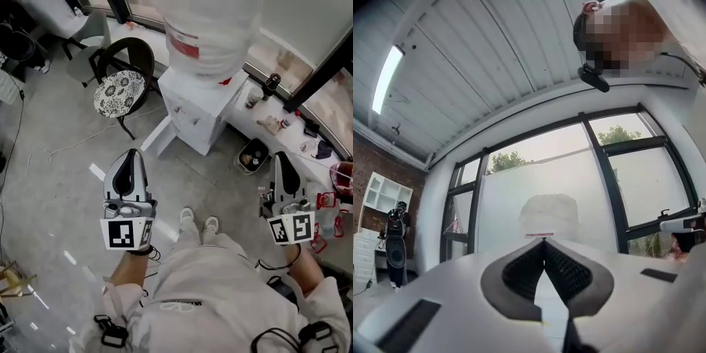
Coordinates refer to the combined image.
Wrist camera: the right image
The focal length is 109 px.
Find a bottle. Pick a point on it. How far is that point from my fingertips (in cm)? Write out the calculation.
Where the fingertips would meet: at (549, 236), depth: about 11.0 cm
Bottle: at (547, 215), depth: about 41.1 cm
Forward = object depth - fingertip depth = 41.1 - 11.0 = 30.1 cm
Right of the fingertips: about 1.2 cm
Down from the fingertips: about 6.0 cm
Straight-line distance = sqrt(forward^2 + right^2 + down^2) = sqrt(30.1^2 + 1.2^2 + 6.0^2) = 30.7 cm
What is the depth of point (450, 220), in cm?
162.0
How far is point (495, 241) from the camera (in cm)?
116.5
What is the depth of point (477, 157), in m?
1.863
